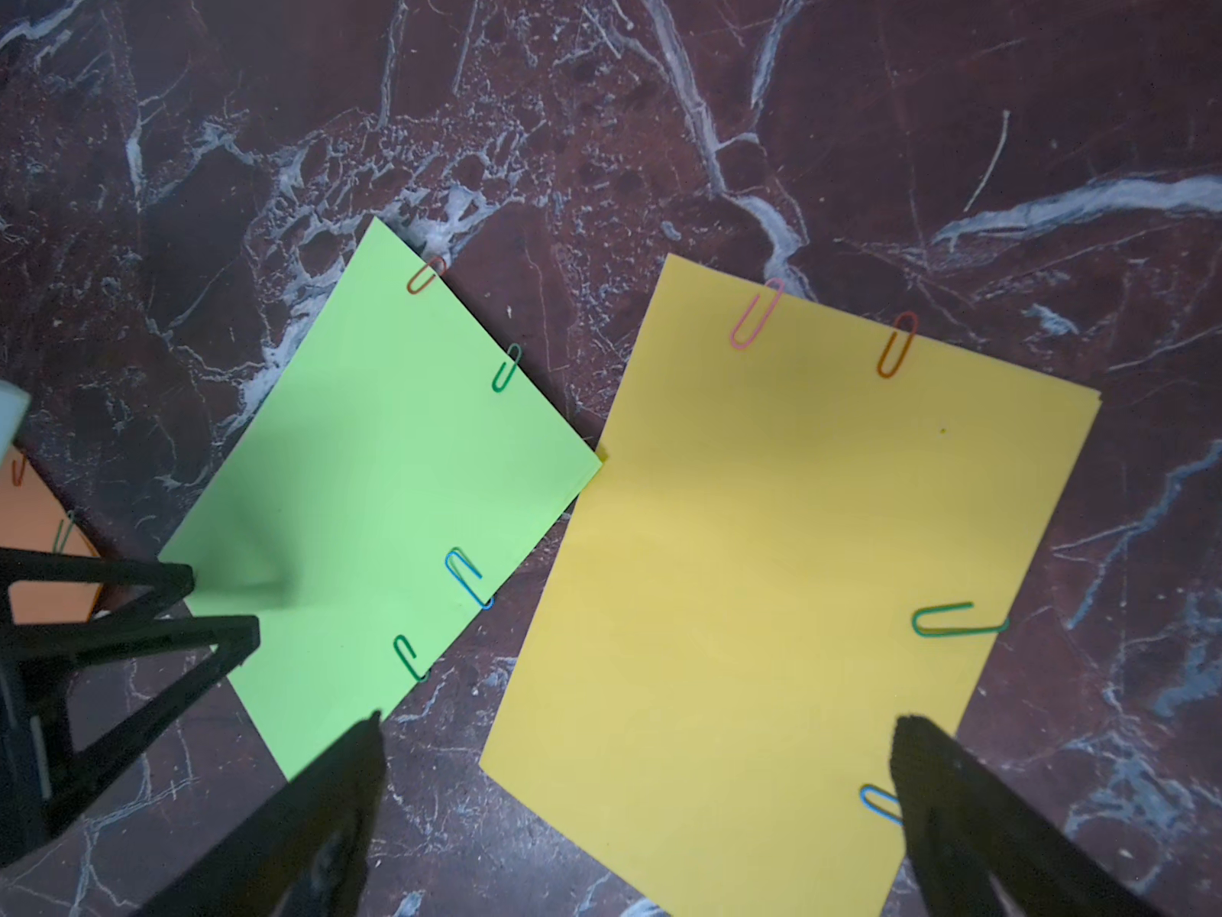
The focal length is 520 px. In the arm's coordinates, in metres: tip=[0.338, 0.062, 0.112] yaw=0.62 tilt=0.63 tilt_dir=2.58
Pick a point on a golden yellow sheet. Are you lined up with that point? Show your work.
Golden yellow sheet: at (809, 498)
Spot straight below the gripper: (711, 630)
Offset right in the picture ≈ 0.036 m
Offset up in the picture ≈ 0.045 m
Picture right, in the arm's axes = (cos(yaw), sin(yaw)) = (cos(0.62), sin(0.62)) = (0.814, 0.581)
Picture up, in the arm's axes = (-sin(yaw), cos(yaw)) = (-0.581, 0.814)
Move = offset right · picture right + offset up · picture up = 0.036 · (0.814, 0.581) + 0.045 · (-0.581, 0.814) = (0.003, 0.058) m
Target = tip + move = (0.338, 0.062) + (0.003, 0.058) = (0.341, 0.120) m
Distance to move = √(0.003² + 0.058²) = 0.058 m
Lined up (within 0.02 m)? 0.058 ≥ 0.02, so no
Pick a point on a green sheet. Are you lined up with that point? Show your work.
Green sheet: at (386, 463)
Spot straight below the gripper: (711, 630)
Offset right in the picture ≈ -0.148 m
Offset up in the picture ≈ 0.061 m
Picture right, in the arm's axes = (cos(yaw), sin(yaw)) = (cos(0.62), sin(0.62)) = (0.814, 0.581)
Picture up, in the arm's axes = (-sin(yaw), cos(yaw)) = (-0.581, 0.814)
Move = offset right · picture right + offset up · picture up = -0.148 · (0.814, 0.581) + 0.061 · (-0.581, 0.814) = (-0.156, -0.036) m
Target = tip + move = (0.338, 0.062) + (-0.156, -0.036) = (0.182, 0.026) m
Distance to move = √((-0.156)² + (-0.036)²) = 0.160 m
Lined up (within 0.02 m)? 0.160 ≥ 0.02, so no
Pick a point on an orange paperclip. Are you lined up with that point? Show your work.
Orange paperclip: at (438, 272)
Spot straight below the gripper: (711, 630)
Offset right in the picture ≈ -0.123 m
Offset up in the picture ≈ 0.142 m
Picture right, in the arm's axes = (cos(yaw), sin(yaw)) = (cos(0.62), sin(0.62)) = (0.814, 0.581)
Picture up, in the arm's axes = (-sin(yaw), cos(yaw)) = (-0.581, 0.814)
Move = offset right · picture right + offset up · picture up = -0.123 · (0.814, 0.581) + 0.142 · (-0.581, 0.814) = (-0.183, 0.044) m
Target = tip + move = (0.338, 0.062) + (-0.183, 0.044) = (0.155, 0.106) m
Distance to move = √((-0.183)² + 0.044²) = 0.188 m
Lined up (within 0.02 m)? 0.188 ≥ 0.02, so no
